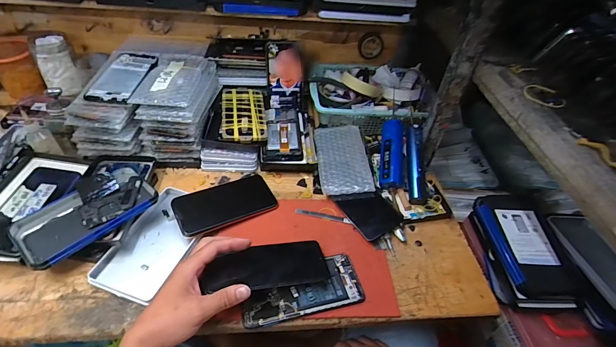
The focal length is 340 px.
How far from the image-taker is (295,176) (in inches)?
24.72

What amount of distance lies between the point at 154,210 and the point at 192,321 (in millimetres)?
234

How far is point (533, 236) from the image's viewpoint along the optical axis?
52.3cm

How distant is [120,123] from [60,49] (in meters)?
0.274

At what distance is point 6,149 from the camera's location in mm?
582

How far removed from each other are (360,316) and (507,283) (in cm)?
22.7

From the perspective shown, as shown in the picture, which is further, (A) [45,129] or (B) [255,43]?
(B) [255,43]

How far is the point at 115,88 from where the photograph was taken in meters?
0.557

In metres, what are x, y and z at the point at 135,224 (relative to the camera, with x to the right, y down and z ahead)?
(-0.264, 0.078, 0.522)

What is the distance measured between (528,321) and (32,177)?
0.763 meters

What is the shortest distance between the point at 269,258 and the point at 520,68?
43.1cm

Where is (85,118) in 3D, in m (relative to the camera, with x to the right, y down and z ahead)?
(-0.350, -0.087, 0.534)

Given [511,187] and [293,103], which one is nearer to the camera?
[293,103]

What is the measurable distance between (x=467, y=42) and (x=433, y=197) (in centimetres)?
25.2

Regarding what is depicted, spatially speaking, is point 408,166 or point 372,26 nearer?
point 408,166

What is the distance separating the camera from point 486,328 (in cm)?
56.6

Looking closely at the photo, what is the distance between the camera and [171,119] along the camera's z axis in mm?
550

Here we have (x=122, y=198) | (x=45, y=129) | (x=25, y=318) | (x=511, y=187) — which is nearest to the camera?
(x=25, y=318)

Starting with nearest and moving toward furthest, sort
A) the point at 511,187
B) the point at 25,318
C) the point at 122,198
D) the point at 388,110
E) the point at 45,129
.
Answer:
the point at 25,318 < the point at 122,198 < the point at 45,129 < the point at 388,110 < the point at 511,187

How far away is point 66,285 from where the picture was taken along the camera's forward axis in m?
0.450

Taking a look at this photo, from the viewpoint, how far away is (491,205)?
0.574 meters

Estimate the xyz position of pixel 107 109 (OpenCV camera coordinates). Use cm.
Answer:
(-32.0, -10.2, 54.2)

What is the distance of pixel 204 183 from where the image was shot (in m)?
0.598
